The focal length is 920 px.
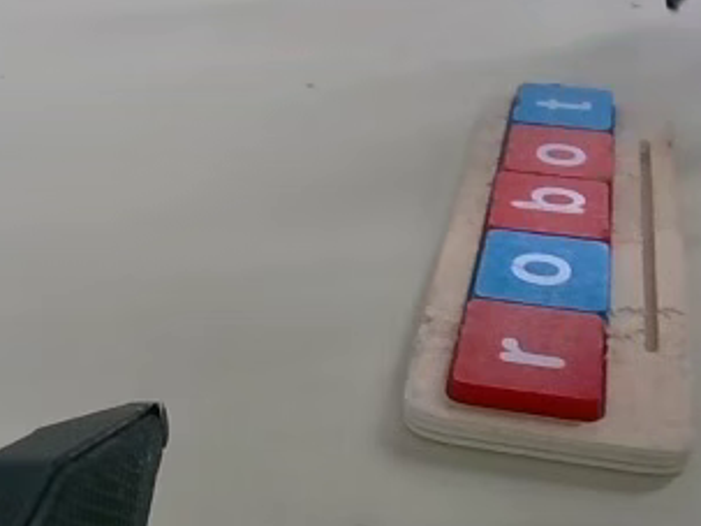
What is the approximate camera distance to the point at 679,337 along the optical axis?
0.693 feet

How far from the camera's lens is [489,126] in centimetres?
31.4

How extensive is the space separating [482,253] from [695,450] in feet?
0.233

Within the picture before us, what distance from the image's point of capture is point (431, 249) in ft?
0.851

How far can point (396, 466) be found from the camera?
187mm

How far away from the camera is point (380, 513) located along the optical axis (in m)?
0.176

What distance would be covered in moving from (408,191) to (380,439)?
110mm

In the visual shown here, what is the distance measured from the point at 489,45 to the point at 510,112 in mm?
75

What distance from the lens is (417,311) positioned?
23.3 centimetres

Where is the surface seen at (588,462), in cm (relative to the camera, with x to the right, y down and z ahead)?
(5.0, 4.1, 18.5)

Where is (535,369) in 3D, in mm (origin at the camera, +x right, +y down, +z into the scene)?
(39, 22, 189)

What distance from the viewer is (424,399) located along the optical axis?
192mm

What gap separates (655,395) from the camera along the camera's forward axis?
19.3 centimetres

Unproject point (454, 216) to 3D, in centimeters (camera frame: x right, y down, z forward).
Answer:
(2.9, -1.3, 25.9)

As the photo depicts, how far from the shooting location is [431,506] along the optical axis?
0.177 meters
